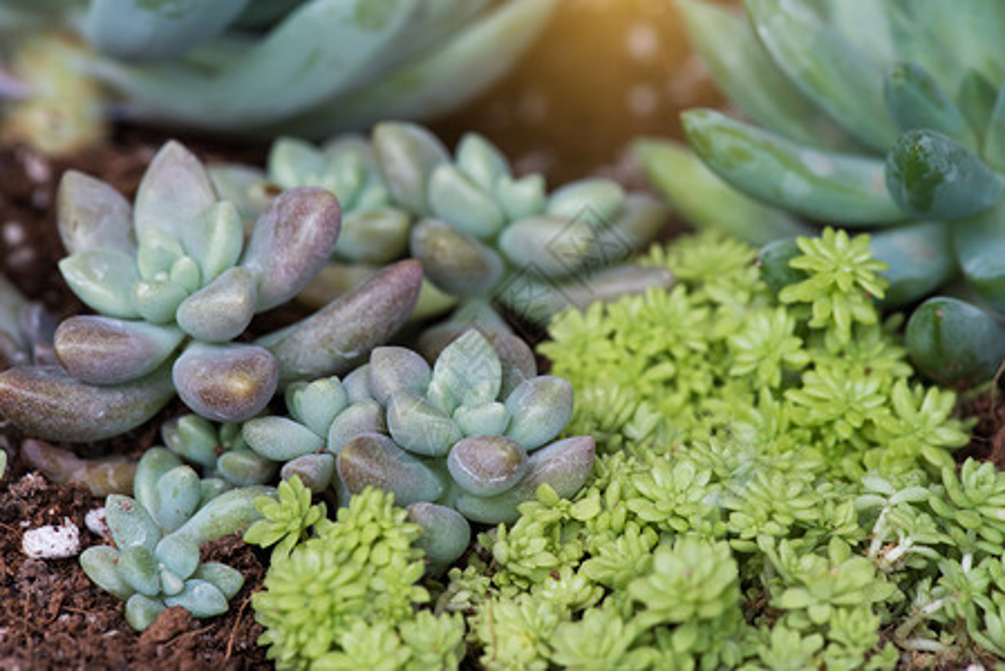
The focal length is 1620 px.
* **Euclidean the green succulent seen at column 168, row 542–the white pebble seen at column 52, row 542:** 0.7 inches.
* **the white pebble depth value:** 8.2 inches.
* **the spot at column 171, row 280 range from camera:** 8.6 inches.
